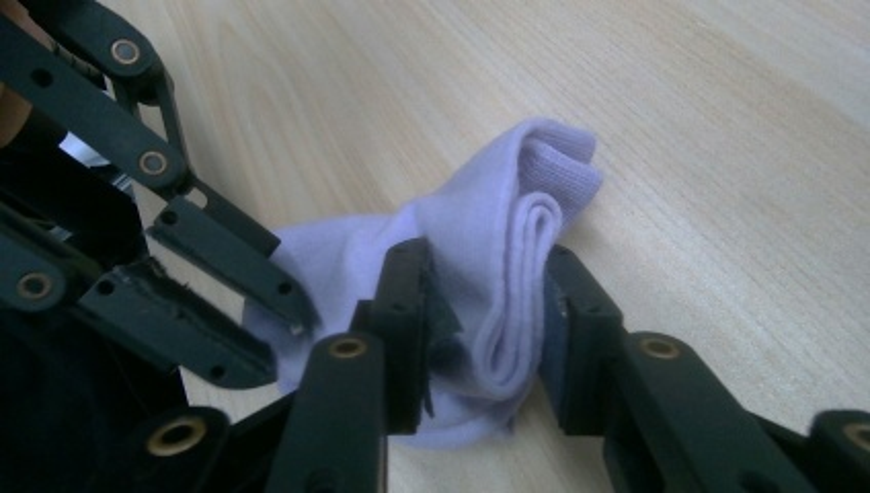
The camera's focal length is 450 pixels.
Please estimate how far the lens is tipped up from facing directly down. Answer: 27°
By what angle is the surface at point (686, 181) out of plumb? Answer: 90°
